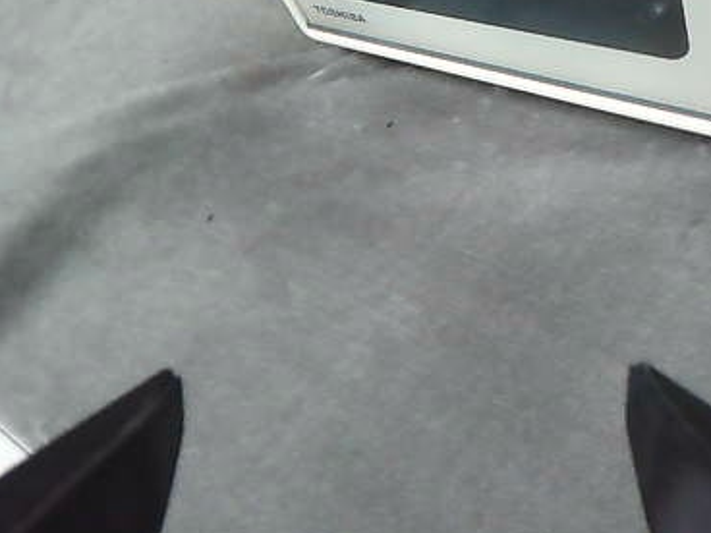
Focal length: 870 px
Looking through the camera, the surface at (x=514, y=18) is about 421 mm away.
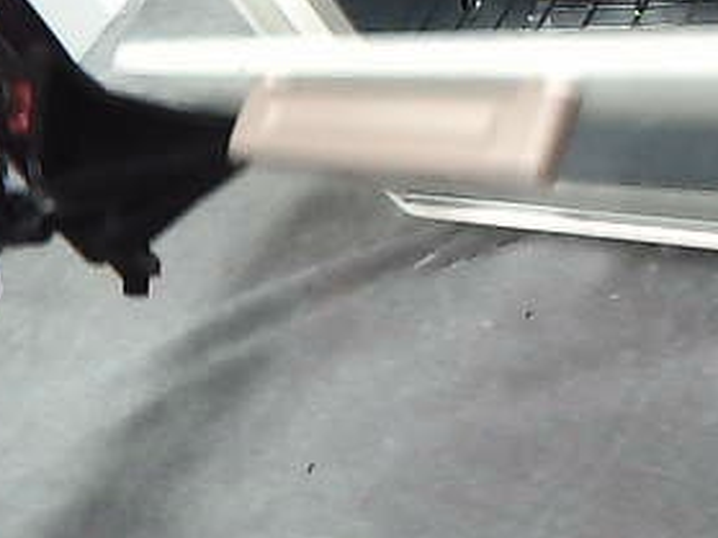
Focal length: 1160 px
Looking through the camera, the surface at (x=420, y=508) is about 480 mm away.
